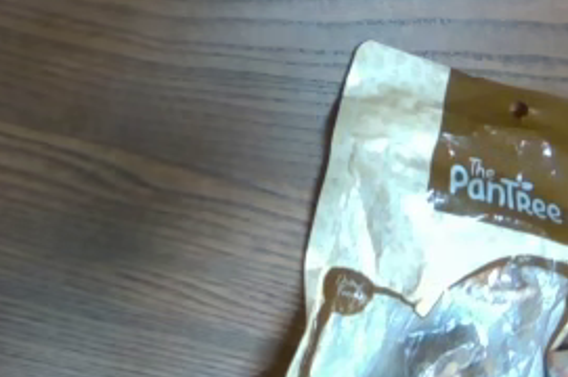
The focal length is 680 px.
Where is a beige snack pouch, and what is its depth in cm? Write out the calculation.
Location: (493, 189)
Opposite edges: (304, 267), (564, 333)
Apparent span = √((564 - 304)² + (333 - 267)²) = 268 px
Physical span ≈ 12.4 cm
Distance from the camera = focal length × physical span / apparent span = 680 × 12.4 / 268 = 31.5 cm
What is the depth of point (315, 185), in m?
0.308
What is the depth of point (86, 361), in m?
0.312
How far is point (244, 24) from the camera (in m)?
0.297
